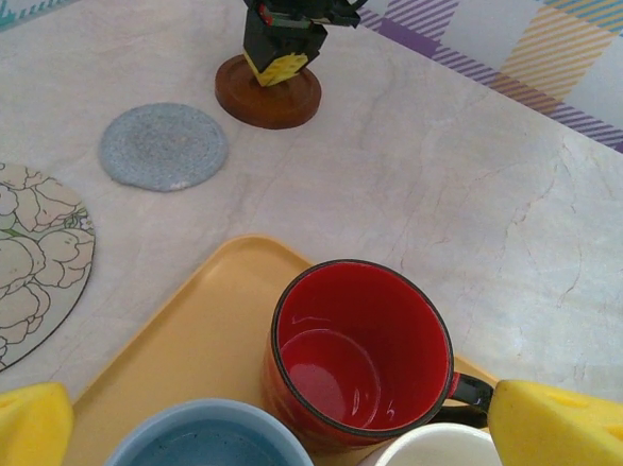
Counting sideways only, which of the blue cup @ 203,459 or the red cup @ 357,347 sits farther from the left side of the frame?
The red cup

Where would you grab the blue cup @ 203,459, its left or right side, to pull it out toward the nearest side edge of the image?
Left

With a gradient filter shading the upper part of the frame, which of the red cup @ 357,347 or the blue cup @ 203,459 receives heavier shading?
The red cup

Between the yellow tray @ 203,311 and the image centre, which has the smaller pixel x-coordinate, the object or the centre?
The object

